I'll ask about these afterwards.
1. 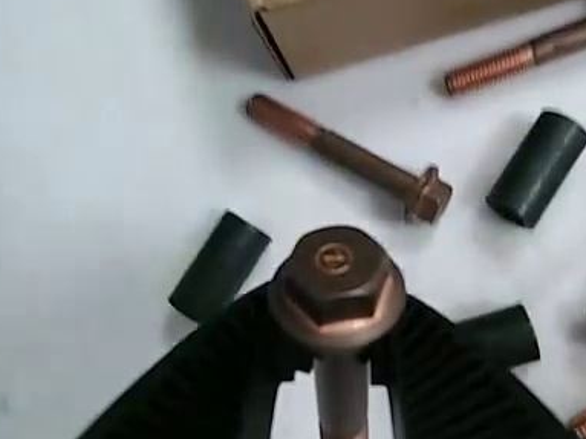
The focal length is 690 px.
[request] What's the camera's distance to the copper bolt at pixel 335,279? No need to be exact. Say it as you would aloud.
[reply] Eleven centimetres
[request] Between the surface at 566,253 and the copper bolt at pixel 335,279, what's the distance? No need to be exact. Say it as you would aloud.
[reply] Thirteen centimetres
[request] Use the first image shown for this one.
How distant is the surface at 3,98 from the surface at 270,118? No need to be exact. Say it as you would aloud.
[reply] Ten centimetres
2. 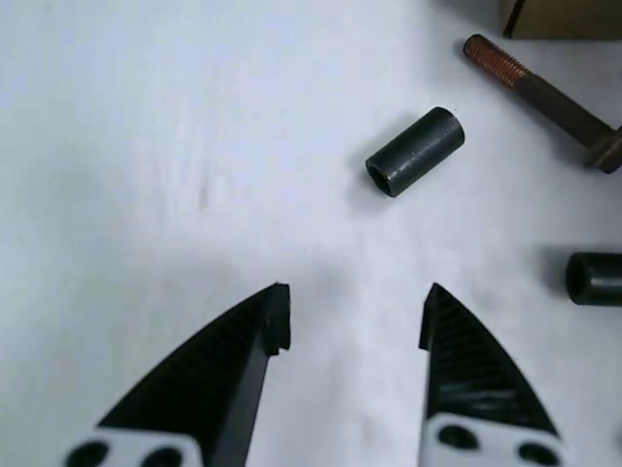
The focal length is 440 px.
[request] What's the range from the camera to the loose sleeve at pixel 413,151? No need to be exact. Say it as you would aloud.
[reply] Sixteen centimetres
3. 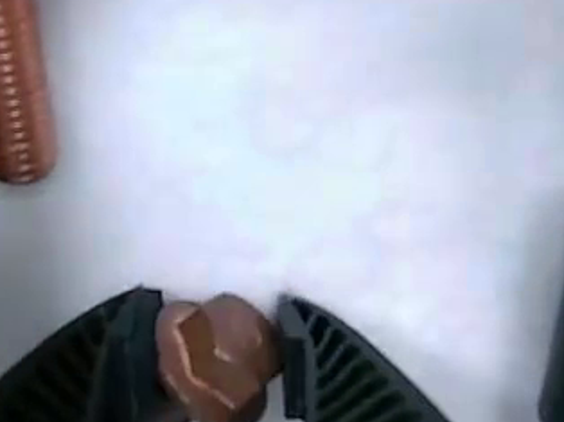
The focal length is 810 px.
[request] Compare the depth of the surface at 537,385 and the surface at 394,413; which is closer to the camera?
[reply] The surface at 394,413
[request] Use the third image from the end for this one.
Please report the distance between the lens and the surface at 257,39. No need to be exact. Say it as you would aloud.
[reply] Twenty-four centimetres
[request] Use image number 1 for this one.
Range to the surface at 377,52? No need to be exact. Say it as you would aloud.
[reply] Twenty-three centimetres
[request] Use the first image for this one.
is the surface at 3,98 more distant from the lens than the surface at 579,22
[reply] Yes
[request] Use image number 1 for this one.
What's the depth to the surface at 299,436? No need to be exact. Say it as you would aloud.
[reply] Twenty-two centimetres
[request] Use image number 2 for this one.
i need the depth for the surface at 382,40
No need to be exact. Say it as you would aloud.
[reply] Twenty centimetres
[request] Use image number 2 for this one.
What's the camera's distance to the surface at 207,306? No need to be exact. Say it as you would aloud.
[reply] Seventeen centimetres
